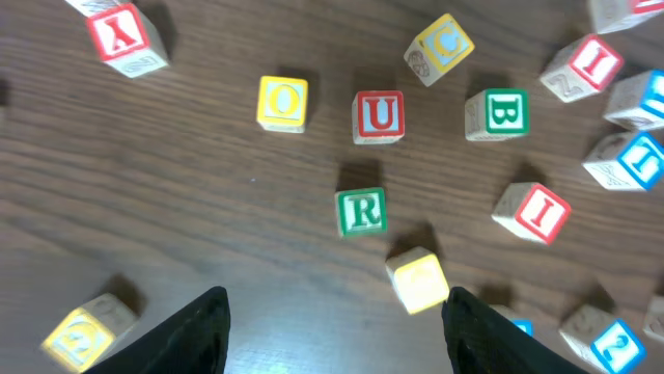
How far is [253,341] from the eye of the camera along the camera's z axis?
9.42 inches

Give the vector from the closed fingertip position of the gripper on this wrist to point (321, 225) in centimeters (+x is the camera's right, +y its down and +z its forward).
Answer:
(-0.9, -0.6, 14.8)

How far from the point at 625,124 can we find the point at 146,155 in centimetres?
35.1

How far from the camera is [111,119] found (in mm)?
235

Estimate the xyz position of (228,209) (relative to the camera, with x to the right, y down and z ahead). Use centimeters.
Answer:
(-7.5, 1.6, 23.9)

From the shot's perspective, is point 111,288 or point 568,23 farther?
point 568,23

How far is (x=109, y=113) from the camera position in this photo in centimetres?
23.5

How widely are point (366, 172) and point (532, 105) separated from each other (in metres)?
0.137

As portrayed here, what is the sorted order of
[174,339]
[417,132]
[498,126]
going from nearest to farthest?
1. [174,339]
2. [498,126]
3. [417,132]

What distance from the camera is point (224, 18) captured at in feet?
0.790

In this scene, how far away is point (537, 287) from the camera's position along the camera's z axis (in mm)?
252

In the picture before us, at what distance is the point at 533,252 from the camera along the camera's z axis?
0.253 metres

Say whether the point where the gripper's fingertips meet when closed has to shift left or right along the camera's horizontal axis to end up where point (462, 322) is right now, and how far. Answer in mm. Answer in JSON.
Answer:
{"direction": "right", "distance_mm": 33}

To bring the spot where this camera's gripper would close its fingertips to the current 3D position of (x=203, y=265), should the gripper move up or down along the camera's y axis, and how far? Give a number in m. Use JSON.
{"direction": "down", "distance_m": 0.021}

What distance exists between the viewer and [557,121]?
10.03 inches

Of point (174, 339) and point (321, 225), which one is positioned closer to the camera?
point (174, 339)

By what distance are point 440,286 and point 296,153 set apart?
13.3cm

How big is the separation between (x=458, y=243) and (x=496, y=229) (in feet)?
0.103

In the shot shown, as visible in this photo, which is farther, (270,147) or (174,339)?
(270,147)

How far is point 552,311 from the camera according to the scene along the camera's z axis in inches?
9.95

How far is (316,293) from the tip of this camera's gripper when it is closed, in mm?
154

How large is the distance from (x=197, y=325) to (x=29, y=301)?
0.798 ft

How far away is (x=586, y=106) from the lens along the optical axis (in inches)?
10.09

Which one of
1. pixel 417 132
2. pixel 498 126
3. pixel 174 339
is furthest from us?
pixel 417 132

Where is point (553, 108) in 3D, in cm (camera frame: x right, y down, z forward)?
(16.7, -6.0, 25.5)

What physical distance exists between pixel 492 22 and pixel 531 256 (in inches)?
7.05

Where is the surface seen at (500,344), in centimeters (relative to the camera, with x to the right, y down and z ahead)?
(3.2, 3.0, 6.5)
